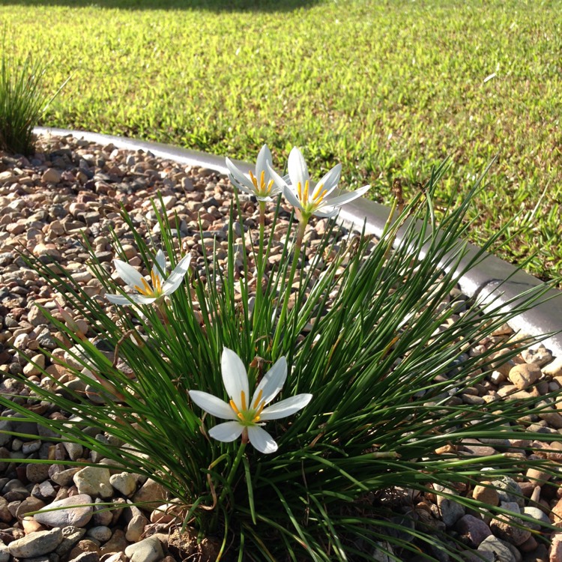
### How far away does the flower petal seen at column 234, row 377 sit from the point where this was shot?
The camera's distance to the flower petal seen at column 234, row 377 comes out to 52.3 centimeters.

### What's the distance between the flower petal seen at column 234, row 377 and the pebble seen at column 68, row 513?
Taking depth into account, the flower petal seen at column 234, row 377 and the pebble seen at column 68, row 513 are 23.1 centimeters apart.

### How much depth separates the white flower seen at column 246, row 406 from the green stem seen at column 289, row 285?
How much farther the green stem seen at column 289, row 285 is than the white flower seen at column 246, row 406 from the camera: 11.6 centimeters.

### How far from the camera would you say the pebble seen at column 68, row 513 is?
The pebble seen at column 68, row 513 is at a depth of 68.9 centimeters.

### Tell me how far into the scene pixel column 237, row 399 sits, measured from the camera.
From the lens, pixel column 237, row 399 is about 52.3 centimeters away.

